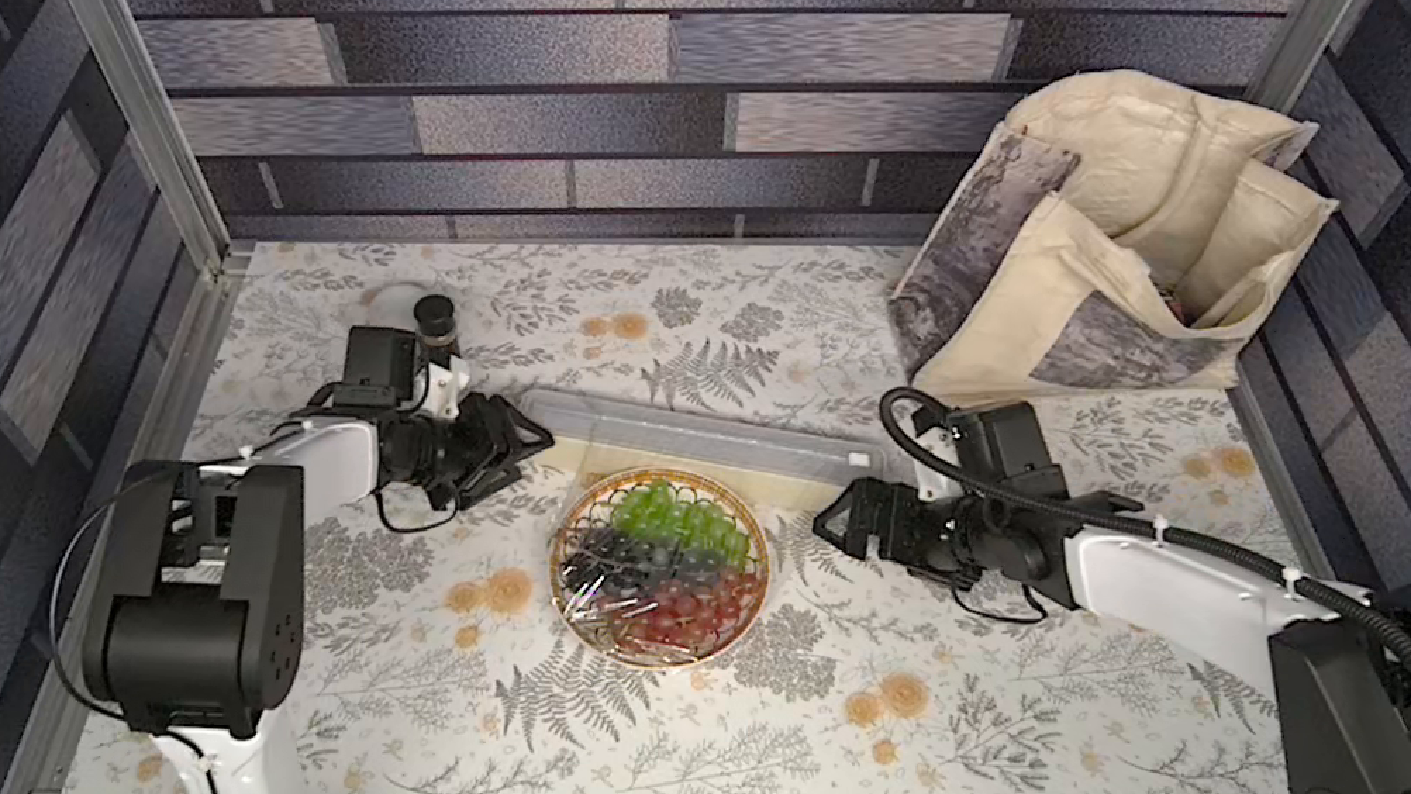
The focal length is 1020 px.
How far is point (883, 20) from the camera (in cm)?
105.0
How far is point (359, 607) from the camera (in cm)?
94.5
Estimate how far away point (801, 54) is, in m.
1.088
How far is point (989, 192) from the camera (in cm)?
96.8
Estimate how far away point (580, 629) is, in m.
0.897
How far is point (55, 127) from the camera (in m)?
0.963
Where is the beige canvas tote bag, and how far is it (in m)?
(1117, 232), 1.091 m
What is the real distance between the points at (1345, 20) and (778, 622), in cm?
80.4
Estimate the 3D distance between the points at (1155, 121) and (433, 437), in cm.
75.1
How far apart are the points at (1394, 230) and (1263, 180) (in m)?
0.129
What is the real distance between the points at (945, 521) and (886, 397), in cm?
10.9
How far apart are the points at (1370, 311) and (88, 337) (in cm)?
123.6
